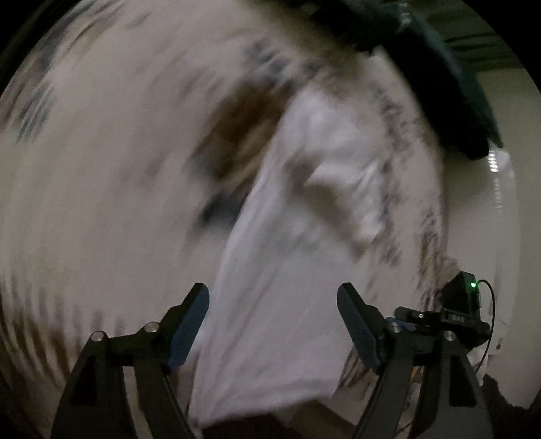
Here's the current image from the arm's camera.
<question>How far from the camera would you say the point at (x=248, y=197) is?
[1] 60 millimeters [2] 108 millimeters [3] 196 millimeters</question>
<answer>3</answer>
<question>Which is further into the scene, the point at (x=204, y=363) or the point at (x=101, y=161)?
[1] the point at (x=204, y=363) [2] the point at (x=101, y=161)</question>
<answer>1</answer>
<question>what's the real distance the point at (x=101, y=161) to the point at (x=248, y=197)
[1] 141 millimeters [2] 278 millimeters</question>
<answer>1</answer>
